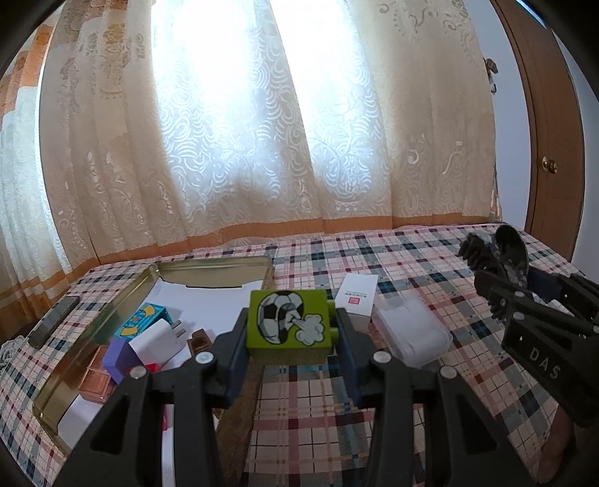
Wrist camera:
Input: how wide the green toy block at (288, 323) is? Use a full sentence.
Output: The green toy block at (288, 323) is approximately 3.8cm in width.
Input: Of the two, the green toy block at (288, 323) and the plaid cloth at (310, 436), which is closest to the camera? Use a full sentence.
Output: From the camera's viewpoint, the closer of the green toy block at (288, 323) and the plaid cloth at (310, 436) is the green toy block.
